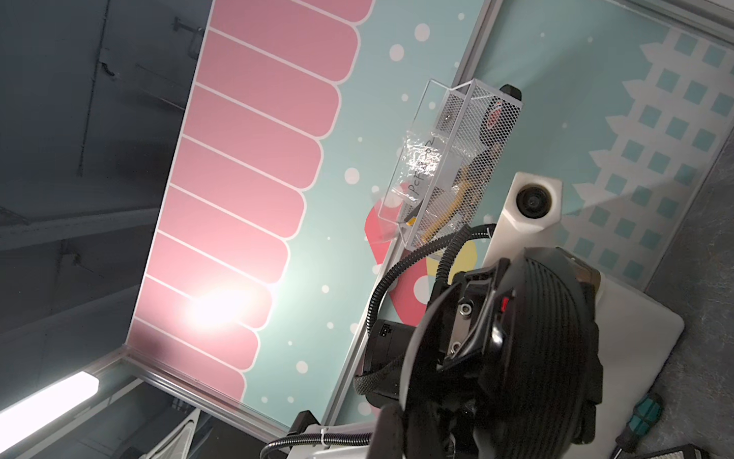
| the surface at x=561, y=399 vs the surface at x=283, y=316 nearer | The surface at x=561, y=399 |
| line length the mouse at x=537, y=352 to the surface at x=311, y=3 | 746 millimeters |
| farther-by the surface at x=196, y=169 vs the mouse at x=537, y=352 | 700 millimeters |
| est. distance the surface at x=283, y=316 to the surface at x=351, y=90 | 472 millimeters |
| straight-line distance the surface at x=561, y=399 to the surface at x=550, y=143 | 623 millimeters |
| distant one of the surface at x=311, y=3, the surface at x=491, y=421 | The surface at x=311, y=3 |
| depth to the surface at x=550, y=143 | 598 millimeters |
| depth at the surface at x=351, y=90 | 678 millimeters |
